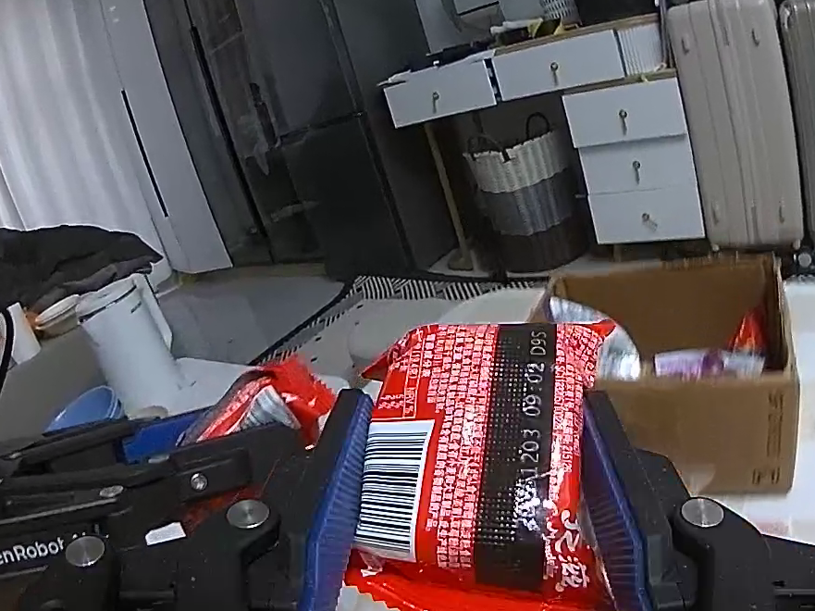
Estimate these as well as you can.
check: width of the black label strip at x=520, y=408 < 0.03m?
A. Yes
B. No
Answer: A. Yes
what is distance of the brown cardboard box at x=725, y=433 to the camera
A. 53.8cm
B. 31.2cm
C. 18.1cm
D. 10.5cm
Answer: B. 31.2cm
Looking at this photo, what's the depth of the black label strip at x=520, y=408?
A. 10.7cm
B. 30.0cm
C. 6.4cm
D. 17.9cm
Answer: A. 10.7cm
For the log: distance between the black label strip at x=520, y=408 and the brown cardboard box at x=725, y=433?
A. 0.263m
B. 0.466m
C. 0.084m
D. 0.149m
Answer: A. 0.263m
